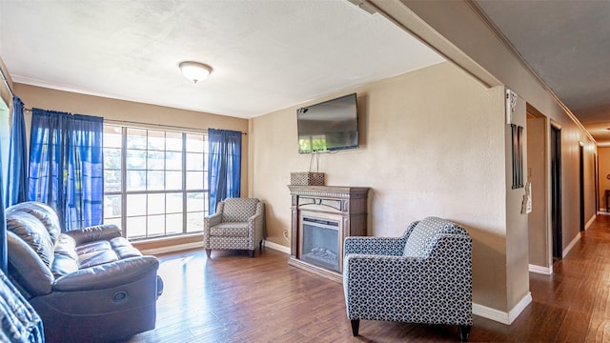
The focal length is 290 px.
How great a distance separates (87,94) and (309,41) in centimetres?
346

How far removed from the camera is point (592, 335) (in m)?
2.28

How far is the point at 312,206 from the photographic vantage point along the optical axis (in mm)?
4000

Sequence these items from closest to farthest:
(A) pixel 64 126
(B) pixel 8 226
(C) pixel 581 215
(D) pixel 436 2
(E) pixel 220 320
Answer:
(D) pixel 436 2 → (B) pixel 8 226 → (E) pixel 220 320 → (A) pixel 64 126 → (C) pixel 581 215

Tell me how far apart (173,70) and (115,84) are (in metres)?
1.07

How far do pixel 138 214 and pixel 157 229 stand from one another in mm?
387

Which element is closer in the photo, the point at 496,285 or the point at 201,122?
the point at 496,285

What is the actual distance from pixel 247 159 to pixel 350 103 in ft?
9.13

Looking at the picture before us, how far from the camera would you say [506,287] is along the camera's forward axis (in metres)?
2.49

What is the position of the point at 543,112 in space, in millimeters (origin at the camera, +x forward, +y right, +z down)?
(3609, 2945, -723)

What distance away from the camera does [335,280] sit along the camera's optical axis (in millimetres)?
3480

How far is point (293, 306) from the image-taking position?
283cm

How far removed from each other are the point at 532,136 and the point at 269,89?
3.51 metres

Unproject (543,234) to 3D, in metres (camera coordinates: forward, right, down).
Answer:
(3.74, 3.05, 0.81)

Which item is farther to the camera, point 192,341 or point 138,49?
point 138,49

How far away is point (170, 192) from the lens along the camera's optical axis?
4.97 meters

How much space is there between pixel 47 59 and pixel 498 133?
4.35 meters

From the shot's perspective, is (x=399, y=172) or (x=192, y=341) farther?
(x=399, y=172)

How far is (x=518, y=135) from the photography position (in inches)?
108

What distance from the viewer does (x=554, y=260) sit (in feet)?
13.9

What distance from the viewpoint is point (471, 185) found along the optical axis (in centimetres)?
270

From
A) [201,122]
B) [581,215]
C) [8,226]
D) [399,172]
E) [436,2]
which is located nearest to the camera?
[436,2]

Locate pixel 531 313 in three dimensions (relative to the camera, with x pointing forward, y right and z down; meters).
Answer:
(2.65, 2.05, 1.29)
